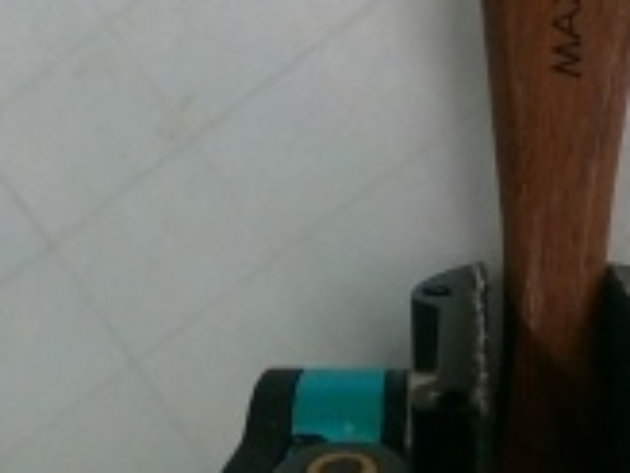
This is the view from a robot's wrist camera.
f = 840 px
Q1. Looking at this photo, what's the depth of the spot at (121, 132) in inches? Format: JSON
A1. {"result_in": 4.7}

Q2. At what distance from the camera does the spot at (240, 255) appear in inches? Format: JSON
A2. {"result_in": 4.5}

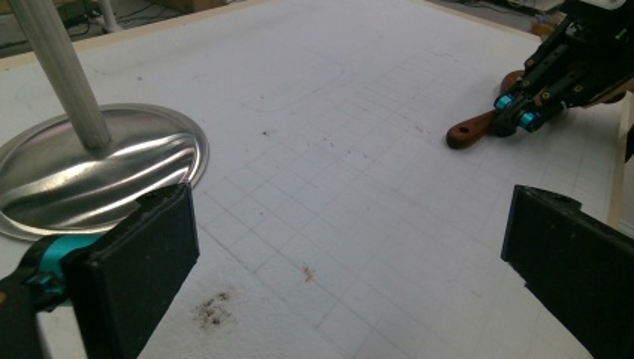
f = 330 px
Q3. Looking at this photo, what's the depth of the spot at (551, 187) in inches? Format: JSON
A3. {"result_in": 10.8}

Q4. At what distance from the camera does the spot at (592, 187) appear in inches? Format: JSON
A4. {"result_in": 11.0}

